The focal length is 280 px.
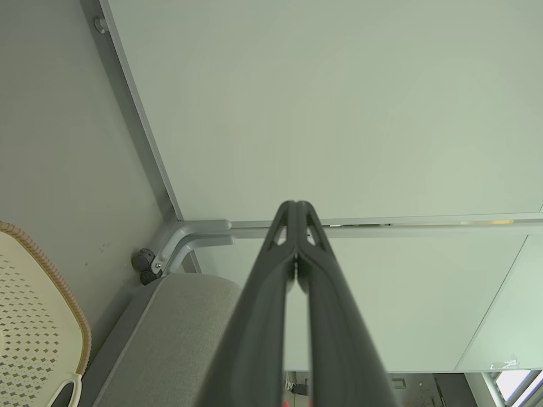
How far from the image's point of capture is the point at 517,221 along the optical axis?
831 mm

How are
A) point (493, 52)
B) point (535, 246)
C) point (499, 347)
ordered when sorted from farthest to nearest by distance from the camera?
point (499, 347) → point (535, 246) → point (493, 52)

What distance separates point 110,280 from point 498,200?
43.65 inches

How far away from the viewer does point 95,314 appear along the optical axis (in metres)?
0.669

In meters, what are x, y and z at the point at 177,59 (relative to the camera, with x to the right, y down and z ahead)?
(-0.221, -0.342, 0.656)

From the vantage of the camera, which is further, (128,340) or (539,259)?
(539,259)

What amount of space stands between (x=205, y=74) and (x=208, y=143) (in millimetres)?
182

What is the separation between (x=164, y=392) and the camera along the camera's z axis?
0.516m

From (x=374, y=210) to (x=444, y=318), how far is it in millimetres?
693

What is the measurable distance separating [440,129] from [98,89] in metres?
0.865

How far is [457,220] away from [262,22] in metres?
0.804

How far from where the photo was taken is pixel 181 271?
0.972 metres

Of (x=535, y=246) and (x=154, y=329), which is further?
(x=535, y=246)

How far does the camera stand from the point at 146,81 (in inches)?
27.31

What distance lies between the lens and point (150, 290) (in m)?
0.729

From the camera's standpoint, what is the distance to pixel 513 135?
26.13 inches

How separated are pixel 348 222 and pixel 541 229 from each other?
624mm

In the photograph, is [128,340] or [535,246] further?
[535,246]

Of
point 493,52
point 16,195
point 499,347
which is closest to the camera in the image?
point 16,195

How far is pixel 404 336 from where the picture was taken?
1.243 meters

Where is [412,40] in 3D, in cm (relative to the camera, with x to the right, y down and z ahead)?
(31.0, -35.9, 57.3)

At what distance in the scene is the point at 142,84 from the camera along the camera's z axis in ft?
2.296

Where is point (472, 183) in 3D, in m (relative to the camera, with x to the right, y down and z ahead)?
(0.582, -0.056, 0.761)
